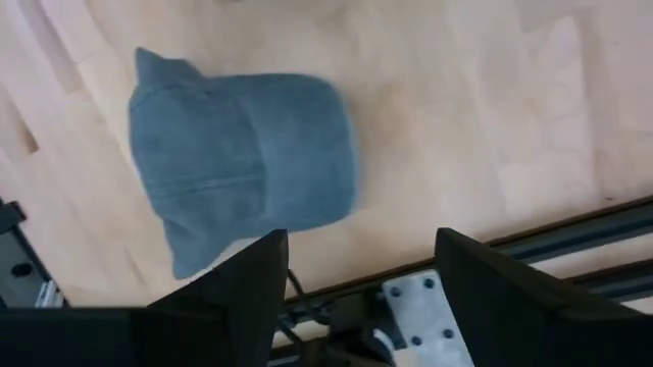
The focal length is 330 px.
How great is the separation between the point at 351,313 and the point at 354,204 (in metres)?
0.100

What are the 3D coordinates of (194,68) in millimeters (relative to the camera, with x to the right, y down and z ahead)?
(-123, -107, 301)

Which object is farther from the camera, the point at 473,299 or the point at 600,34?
the point at 600,34

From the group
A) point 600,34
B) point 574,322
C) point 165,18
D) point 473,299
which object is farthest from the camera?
point 165,18

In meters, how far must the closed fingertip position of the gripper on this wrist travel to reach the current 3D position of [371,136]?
0.194

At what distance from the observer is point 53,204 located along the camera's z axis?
37.5cm

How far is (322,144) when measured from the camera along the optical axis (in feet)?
0.854

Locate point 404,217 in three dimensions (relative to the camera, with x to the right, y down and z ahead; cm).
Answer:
(7.0, 2.9, 30.4)

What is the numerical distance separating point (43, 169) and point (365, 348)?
392mm

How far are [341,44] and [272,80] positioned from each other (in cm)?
6.6

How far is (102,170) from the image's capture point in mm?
351

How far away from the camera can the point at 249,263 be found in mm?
77

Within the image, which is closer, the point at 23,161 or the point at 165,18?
the point at 165,18

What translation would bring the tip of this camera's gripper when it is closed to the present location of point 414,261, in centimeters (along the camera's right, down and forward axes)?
(7.1, 5.3, 20.3)

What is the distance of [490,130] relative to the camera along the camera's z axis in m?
0.272

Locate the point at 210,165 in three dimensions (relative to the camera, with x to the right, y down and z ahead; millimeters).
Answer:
(-93, -16, 260)

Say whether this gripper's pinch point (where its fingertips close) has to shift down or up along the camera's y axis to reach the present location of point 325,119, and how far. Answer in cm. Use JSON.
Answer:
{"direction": "up", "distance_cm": 7.1}

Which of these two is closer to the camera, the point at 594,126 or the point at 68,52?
the point at 594,126

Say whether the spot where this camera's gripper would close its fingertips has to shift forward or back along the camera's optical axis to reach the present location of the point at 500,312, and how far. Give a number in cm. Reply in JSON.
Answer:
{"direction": "back", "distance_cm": 3.7}

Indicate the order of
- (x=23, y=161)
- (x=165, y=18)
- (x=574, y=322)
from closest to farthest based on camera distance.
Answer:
(x=574, y=322) < (x=165, y=18) < (x=23, y=161)

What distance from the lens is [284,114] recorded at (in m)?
0.269

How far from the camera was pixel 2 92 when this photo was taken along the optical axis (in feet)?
1.143

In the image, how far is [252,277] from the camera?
2.84 inches

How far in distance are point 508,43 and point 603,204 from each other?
0.504 ft

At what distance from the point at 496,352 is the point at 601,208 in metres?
0.272

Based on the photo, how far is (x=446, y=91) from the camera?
0.270 m

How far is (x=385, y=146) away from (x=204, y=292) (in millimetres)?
245
